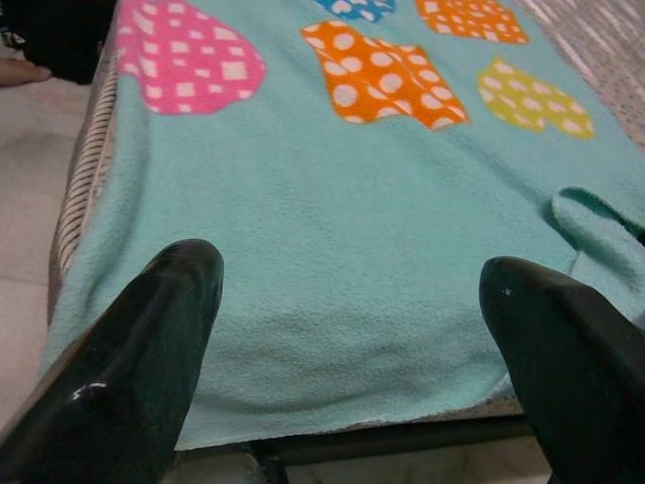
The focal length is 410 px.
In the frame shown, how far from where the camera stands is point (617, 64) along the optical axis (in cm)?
53.2

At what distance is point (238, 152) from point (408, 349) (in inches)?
6.26

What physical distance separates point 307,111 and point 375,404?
20.7cm

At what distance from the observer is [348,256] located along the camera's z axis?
0.235 m

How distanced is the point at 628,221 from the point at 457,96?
17.0cm

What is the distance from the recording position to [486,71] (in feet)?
1.359

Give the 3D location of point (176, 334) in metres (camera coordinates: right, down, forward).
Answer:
(-0.027, 0.016, 0.072)

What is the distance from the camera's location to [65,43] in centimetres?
80.1

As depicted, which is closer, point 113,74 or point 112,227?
point 112,227

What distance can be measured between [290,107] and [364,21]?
0.586 feet

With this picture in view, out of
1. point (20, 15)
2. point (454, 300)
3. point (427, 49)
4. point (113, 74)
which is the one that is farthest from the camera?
point (20, 15)

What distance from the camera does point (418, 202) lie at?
0.897 feet

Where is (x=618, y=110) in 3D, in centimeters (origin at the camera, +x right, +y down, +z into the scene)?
(31.9, -14.4, 45.1)

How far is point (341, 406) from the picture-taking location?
0.774ft

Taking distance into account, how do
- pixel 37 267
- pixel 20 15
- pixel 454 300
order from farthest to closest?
pixel 20 15 > pixel 37 267 > pixel 454 300

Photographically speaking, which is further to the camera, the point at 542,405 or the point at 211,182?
the point at 211,182

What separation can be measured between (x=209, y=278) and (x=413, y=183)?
0.216m

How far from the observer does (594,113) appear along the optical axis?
417 mm

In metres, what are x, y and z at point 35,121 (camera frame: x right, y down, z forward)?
(-0.565, -0.232, 0.792)

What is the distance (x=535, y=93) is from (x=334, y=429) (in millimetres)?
372

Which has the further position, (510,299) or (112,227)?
(112,227)

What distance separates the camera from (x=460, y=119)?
341 millimetres

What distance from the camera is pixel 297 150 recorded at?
277mm
